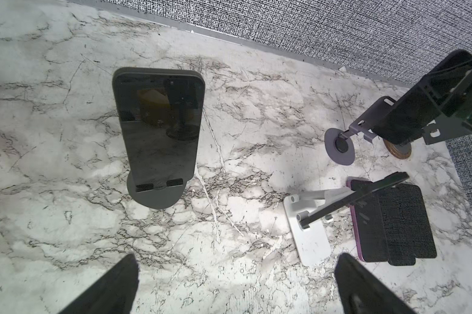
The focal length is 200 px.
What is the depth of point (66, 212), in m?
0.261
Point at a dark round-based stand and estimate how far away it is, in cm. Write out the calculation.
Location: (339, 147)
Endpoints: (337, 129), (341, 164)
Apparent size = √((341 - 337)² + (164 - 129)²) = 35 px
True size ≈ 7.9 cm
Distance from the camera = focal length × true size / apparent size = 200 × 7.9 / 35 = 45.1 cm
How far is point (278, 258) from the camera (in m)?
0.330
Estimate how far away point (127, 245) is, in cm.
27.0
